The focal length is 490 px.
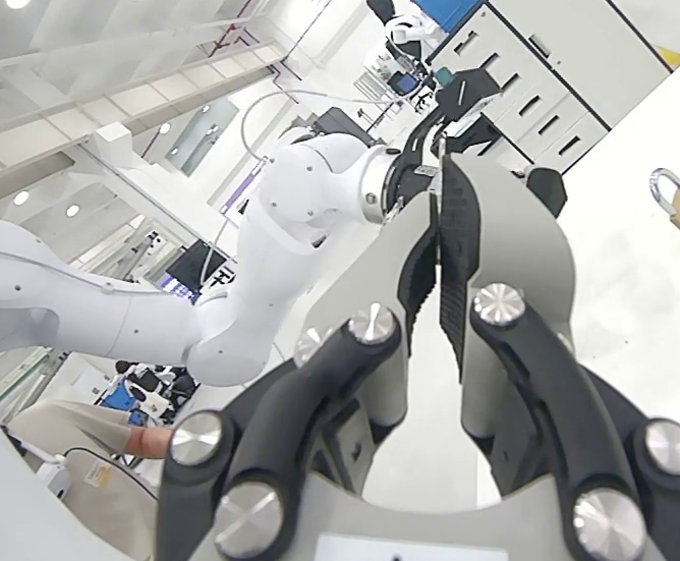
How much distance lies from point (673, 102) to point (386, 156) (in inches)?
15.03

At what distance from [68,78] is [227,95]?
71.37 inches

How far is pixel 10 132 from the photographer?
4754 mm

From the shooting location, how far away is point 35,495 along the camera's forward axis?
0.472 meters

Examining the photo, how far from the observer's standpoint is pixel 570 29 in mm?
1788

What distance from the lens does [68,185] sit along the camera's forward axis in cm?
565.4

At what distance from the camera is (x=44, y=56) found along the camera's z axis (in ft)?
14.847

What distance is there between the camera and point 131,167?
5360 mm

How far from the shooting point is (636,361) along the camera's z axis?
0.362 m

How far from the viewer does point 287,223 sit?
0.501m

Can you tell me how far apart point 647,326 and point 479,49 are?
1991mm

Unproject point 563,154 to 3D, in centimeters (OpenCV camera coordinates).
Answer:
(109.1, -60.1, 217.2)

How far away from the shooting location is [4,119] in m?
4.834

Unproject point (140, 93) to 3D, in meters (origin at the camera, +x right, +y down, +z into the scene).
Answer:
(-2.344, -2.202, 5.728)

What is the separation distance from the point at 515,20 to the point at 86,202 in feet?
18.860

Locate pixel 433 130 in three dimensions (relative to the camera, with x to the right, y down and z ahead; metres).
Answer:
(0.090, -0.141, 0.440)

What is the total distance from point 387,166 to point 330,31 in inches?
247.18
